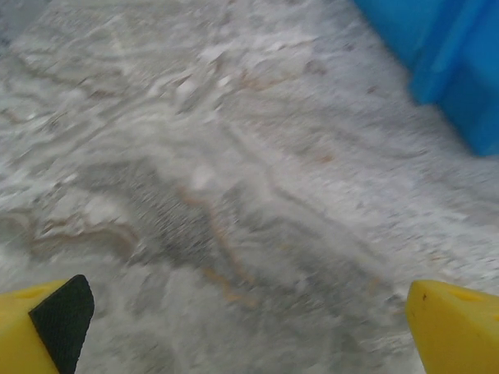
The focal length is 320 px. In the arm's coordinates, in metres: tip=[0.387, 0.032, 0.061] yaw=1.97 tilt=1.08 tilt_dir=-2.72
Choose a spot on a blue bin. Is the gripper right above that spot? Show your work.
Blue bin: at (439, 24)
Going straight down, the gripper lands at: (249, 330)
Error right in the image ≈ 0.096 m
Error up in the image ≈ 0.128 m
Image right, in the arm's axes = (cos(yaw), sin(yaw)) = (cos(1.97), sin(1.97)) = (-0.389, 0.921)
Image up, in the arm's axes = (-sin(yaw), cos(yaw)) = (-0.921, -0.389)
Move = error right × image right + error up × image up = 0.096 × (-0.389, 0.921) + 0.128 × (-0.921, -0.389) = (-0.155, 0.039) m
Goal = tip + move = (0.387, 0.032) + (-0.155, 0.039) = (0.232, 0.071) m
Length of the move = √((-0.155)² + 0.039²) = 0.160 m
Lined up (within 0.02 m)? 0.160 ≥ 0.02, so no
